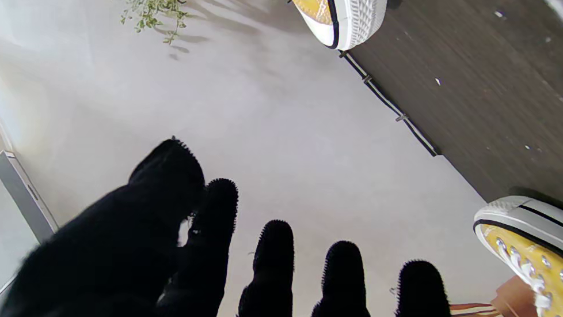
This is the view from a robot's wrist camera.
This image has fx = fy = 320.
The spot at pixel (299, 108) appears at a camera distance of 47 centimetres.
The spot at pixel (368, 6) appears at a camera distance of 17 centimetres.
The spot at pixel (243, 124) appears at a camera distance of 48 centimetres.
